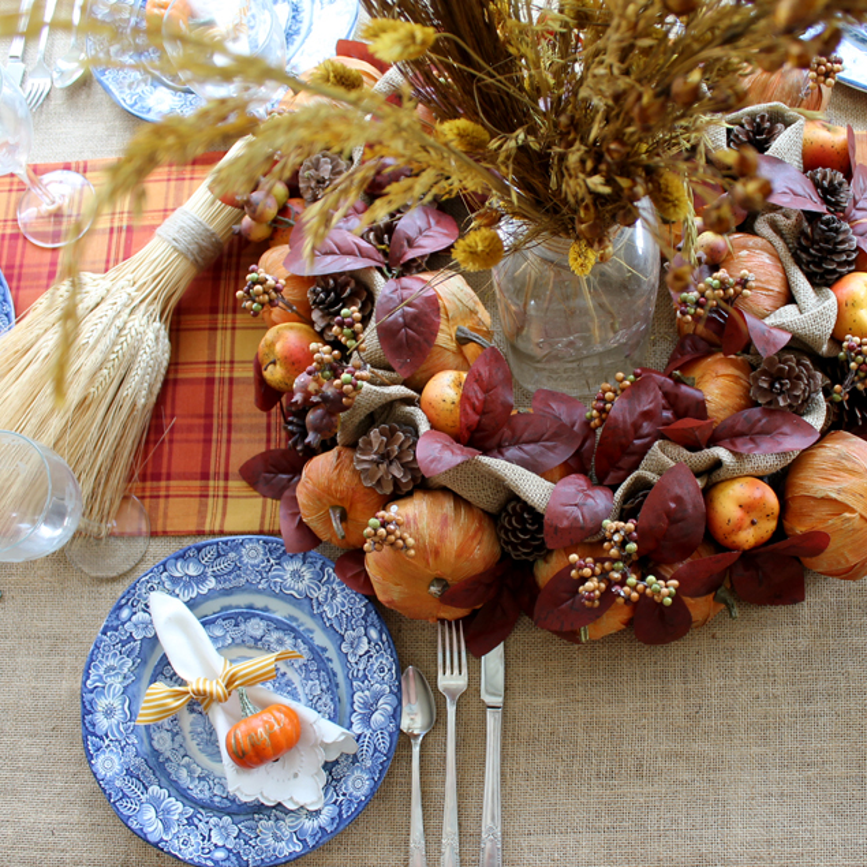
Q: Find the true width of the blue and white floral plate at (187, 742). I need it in cm. Digits only.
A: 25.7
Q: depth of the silver fork at (451, 688)
I need it in cm. Digits only.
A: 76.5
Q: How far from the blue and white floral plate at (187, 742) is the wheat bundle at (92, 363) (cm)? Digits only.
A: 31.4
Q: What's the depth of the silver knife at (493, 765) in this frame (cm)? Digits only.
A: 75.9
